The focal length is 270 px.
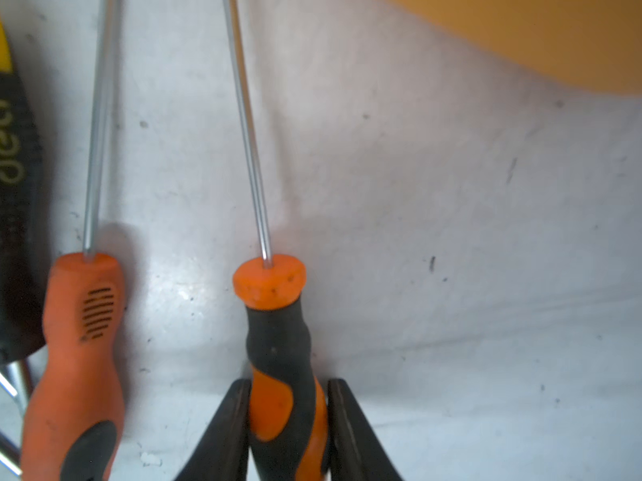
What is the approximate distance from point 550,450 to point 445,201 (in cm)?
10.6

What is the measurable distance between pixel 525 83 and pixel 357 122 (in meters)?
0.042

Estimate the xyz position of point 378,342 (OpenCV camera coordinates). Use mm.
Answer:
(19, 32, 93)

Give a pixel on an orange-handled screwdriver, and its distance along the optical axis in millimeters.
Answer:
(78, 366), 68 millimeters

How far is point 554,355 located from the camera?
10.1 cm

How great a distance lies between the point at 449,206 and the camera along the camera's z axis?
0.266 ft

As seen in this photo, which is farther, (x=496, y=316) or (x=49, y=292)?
(x=496, y=316)

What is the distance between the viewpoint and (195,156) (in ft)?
0.226

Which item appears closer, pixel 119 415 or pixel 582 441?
pixel 119 415

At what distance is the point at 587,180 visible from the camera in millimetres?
83

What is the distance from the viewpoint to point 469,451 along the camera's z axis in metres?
0.112

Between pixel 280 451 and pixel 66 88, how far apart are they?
10.4cm

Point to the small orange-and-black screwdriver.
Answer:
(275, 333)

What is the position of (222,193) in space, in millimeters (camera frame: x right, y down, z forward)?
(-28, -12, 73)

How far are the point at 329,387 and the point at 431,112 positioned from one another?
0.272ft

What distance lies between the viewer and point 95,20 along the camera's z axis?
0.057 metres

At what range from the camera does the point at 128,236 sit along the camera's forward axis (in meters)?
0.073

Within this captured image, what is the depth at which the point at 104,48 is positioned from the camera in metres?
0.059

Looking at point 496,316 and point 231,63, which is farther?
point 496,316
